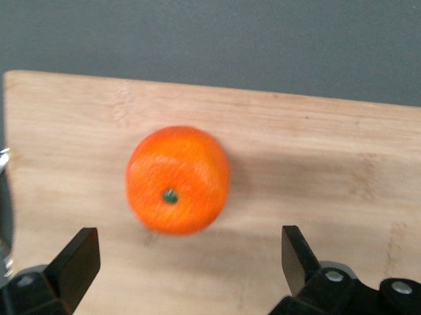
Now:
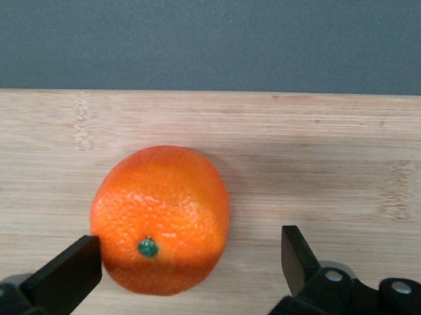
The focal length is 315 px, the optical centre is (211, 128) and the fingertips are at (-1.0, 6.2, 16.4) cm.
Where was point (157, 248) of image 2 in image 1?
[177, 197]
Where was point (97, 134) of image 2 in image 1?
[132, 115]
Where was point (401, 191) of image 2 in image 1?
[368, 178]
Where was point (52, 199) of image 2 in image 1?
[91, 164]
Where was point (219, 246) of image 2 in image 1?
[222, 199]
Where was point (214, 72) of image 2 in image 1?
[229, 73]
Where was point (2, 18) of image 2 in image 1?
[61, 17]
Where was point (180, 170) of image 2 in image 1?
[195, 141]
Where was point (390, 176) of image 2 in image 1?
[361, 165]
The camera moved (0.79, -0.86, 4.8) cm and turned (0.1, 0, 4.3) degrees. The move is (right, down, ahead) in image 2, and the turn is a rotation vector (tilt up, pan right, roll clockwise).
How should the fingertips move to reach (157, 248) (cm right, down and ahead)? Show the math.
Match in image 1: (177, 197)
Lens distortion: small
Corrected for the turn = (177, 197) rotated by (-0.1, 0, -4.3) degrees = (182, 200)
Parallax in y = 200 - 248 = -48 px
Pixels from centre = 200 - 128 = 72 px
Depth = (focal length * move down - pixels from centre * move ahead) / parallax = (315 * (-0.86) - 72 * 4.8) / (-48) = (-270.9 - 345.6) / (-48) = -616.5 / (-48) = 12.8 cm
Right of the camera = (x - centre x) * depth / focal length = (157 - 211) * 12.8 / 315 = -2.2 cm
Down from the camera = (y - centre y) * depth / focal length = (248 - 128) * 12.8 / 315 = 4.9 cm
From the fingertips = (right, down, depth) - fingertips = (-2.2, 4.9, 12.8) - (-1.0, 6.2, 16.4) = (-1.2, -1.3, -3.6) cm
Is that point where the fingertips would close? maybe
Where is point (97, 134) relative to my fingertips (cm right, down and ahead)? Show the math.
Match in image 1: (132, 115)
Lens distortion: small
Corrected for the turn = (132, 115) rotated by (-0.1, 0, -4.3) degrees = (131, 122)
Parallax in x = 131 - 97 = 34 px
Pixels from centre = 131 - 211 = -80 px
Depth = (focal length * move right - pixels from centre * move ahead) / parallax = (315 * 0.79 - (-80) * 4.8) / 34 = (248.85 - (-384)) / 34 = 632.85 / 34 = 18.6 cm
Right of the camera = (x - centre x) * depth / focal length = (97 - 211) * 18.6 / 315 = -6.7 cm
Down from the camera = (y - centre y) * depth / focal length = (134 - 128) * 18.6 / 315 = 0.4 cm
From the fingertips = (right, down, depth) - fingertips = (-6.7, 0.4, 18.6) - (-1.0, 6.2, 16.4) = (-5.7, -5.8, 2.2) cm
Is that point where the fingertips would close? no
